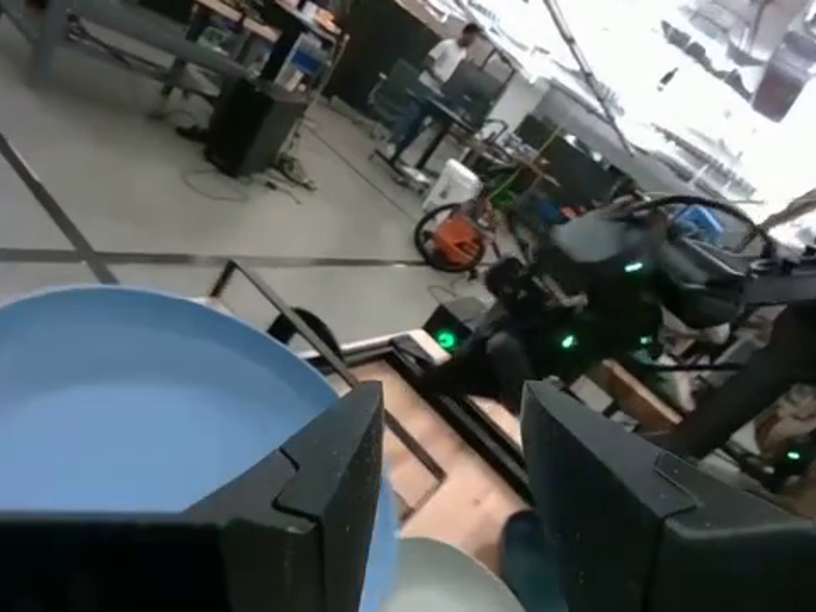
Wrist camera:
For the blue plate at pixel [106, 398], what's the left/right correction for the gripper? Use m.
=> 0.142 metres left
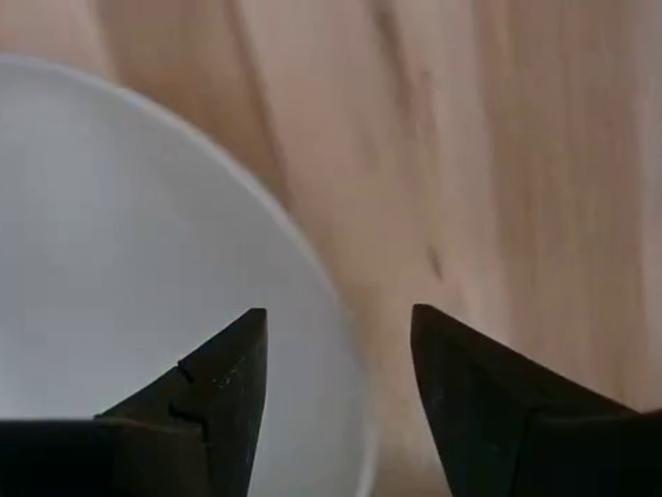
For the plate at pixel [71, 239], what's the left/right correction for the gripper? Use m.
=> 0.096 metres left
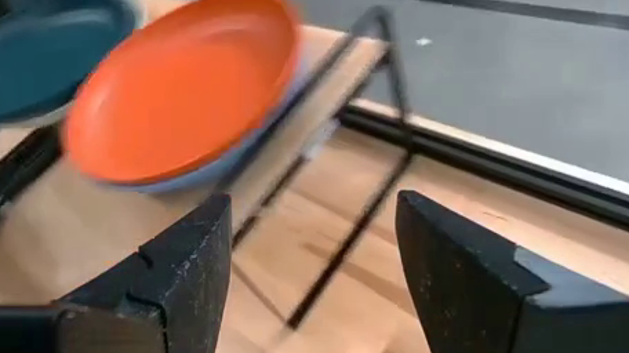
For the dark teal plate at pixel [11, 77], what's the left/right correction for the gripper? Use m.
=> 0.272 metres left
